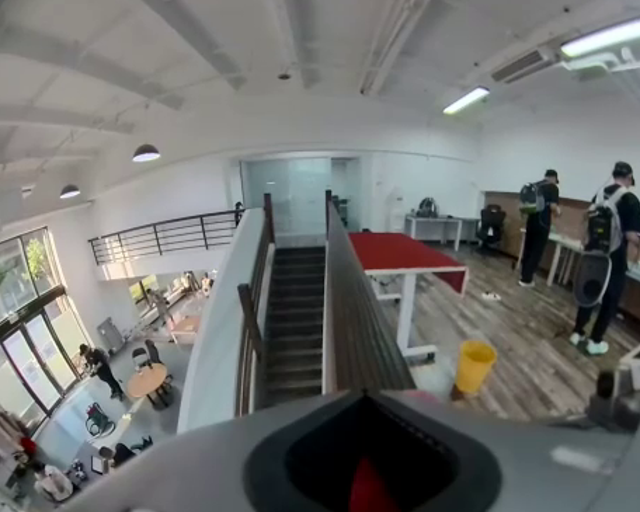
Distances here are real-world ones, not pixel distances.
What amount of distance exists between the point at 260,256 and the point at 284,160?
2846 millimetres

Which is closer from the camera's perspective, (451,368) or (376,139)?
(451,368)

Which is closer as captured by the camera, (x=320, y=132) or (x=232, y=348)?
(x=232, y=348)

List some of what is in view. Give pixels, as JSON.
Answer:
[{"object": "handrail", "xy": [357, 337]}]

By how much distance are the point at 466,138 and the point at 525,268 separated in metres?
3.22

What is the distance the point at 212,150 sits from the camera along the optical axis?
396.3 cm

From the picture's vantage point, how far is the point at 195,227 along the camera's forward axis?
14.085ft

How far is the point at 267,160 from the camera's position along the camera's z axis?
5.17 meters

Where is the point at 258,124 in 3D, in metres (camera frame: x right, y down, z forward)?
(-1.222, -2.545, 3.839)

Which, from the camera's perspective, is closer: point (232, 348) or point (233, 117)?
point (232, 348)

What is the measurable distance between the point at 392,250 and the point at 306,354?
2.33m

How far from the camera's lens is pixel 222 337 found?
2.14m

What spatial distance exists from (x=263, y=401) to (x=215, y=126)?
4.86 m

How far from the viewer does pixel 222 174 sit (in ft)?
13.45

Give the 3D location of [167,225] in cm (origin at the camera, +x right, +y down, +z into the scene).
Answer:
(-331.6, -74.1, 426.4)

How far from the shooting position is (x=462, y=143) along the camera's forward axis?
3703 mm

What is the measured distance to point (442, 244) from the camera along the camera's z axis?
400.4 centimetres

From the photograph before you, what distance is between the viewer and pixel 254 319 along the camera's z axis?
2.85m
